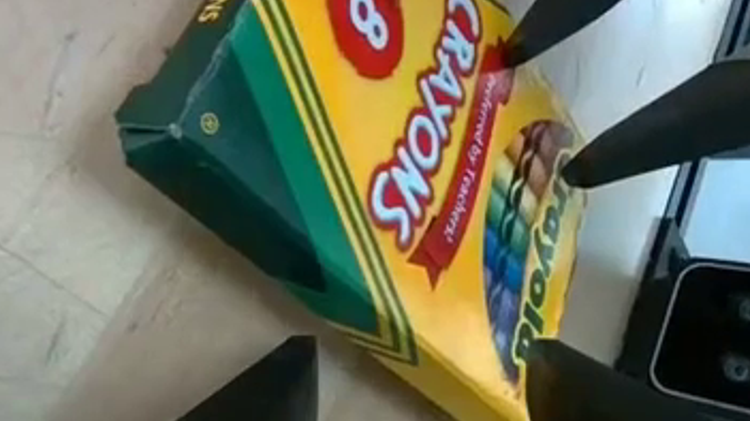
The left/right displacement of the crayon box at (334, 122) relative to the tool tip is 14 millimetres left.
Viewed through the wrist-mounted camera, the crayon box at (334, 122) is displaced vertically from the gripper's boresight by 38 millimetres up.
